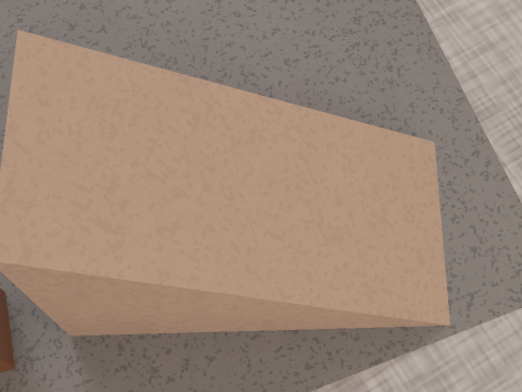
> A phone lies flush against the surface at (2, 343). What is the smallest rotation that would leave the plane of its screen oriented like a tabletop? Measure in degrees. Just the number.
90
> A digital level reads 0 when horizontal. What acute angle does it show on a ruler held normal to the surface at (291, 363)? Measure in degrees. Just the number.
90
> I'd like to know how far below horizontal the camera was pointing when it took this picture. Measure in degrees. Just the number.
67
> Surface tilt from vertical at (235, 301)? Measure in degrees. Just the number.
0
